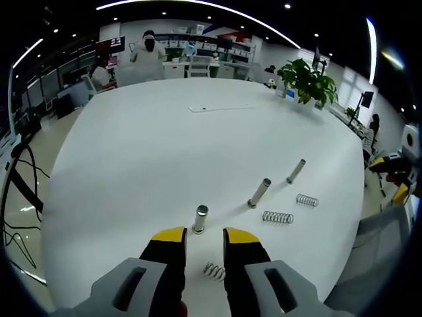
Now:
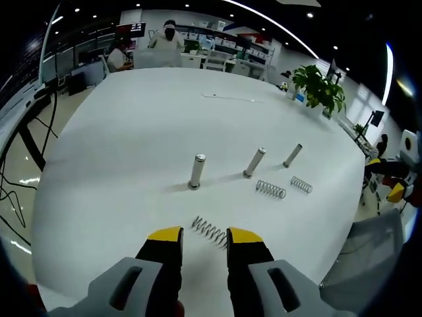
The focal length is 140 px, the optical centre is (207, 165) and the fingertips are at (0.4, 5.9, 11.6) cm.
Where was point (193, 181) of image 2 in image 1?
[197, 226]
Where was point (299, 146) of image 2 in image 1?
[301, 161]
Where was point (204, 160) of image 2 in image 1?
[205, 214]
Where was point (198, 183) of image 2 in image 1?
[203, 227]
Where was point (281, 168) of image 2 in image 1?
[285, 186]
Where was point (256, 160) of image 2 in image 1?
[261, 192]
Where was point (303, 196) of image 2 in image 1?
[310, 211]
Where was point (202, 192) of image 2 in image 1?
[208, 235]
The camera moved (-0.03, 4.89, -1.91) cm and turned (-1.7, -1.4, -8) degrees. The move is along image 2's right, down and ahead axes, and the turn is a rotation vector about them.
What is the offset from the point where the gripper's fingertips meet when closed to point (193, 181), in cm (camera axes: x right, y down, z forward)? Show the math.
Match in image 1: (197, 226)
Lens distortion: too large to triangulate
Estimated depth ≈ 18.0 cm
Right of the camera = (x - centre x) * depth / focal length = (193 - 207) * 18.0 / 140 = -1.8 cm
Down from the camera = (y - centre y) * depth / focal length = (181 - 165) * 18.0 / 140 = 2.1 cm
From the fingertips = (right, down, depth) - fingertips = (-1.8, 2.1, 18.0) - (0.4, 5.9, 11.6) = (-2.2, -3.8, 6.4) cm
Would closing now pinch that exact spot? no
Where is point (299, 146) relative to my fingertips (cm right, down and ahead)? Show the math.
Match in image 1: (301, 161)
Lens distortion: too large to triangulate
Estimated depth ≈ 22.8 cm
Right of the camera ≈ 17.8 cm
Down from the camera ≈ -3.7 cm
From the fingertips = (right, down, depth) - fingertips = (17.8, -3.7, 22.8) - (0.4, 5.9, 11.6) = (17.4, -9.6, 11.2) cm
Would closing now pinch that exact spot? no
